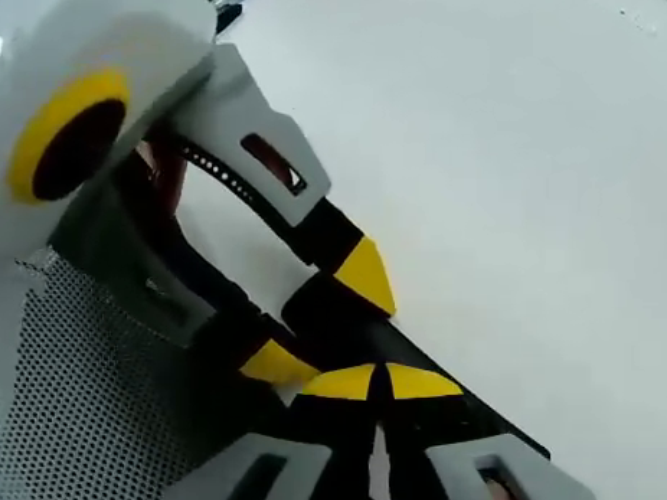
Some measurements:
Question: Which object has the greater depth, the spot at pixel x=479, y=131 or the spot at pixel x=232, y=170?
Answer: The spot at pixel x=479, y=131 lies farther out.

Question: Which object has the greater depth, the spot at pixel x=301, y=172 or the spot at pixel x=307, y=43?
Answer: The spot at pixel x=307, y=43 lies farther out.

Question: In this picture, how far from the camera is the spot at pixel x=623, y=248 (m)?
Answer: Its depth is about 0.114 metres.

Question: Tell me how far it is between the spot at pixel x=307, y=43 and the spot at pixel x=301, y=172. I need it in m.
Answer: Around 0.269 metres, point to point.

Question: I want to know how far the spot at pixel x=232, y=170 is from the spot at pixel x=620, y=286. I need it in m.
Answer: It's about 0.191 metres.

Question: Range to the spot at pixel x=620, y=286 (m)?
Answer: It's 0.109 metres away.

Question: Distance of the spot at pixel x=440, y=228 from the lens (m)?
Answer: Estimated at 0.157 metres.

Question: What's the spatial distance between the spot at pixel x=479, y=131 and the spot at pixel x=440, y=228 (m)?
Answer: About 0.077 metres apart.

